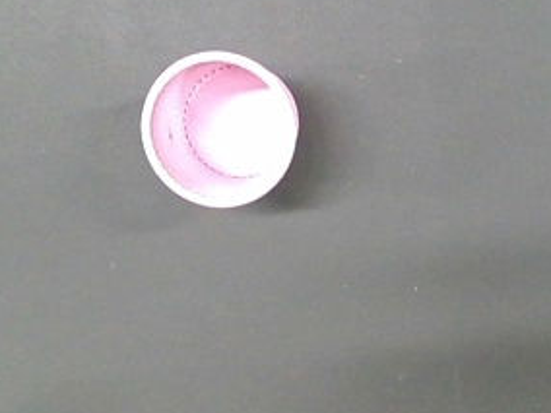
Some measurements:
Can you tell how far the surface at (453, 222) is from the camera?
542 mm
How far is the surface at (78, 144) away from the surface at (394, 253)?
240 mm
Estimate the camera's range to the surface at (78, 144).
557 mm
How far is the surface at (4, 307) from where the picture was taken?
582 mm
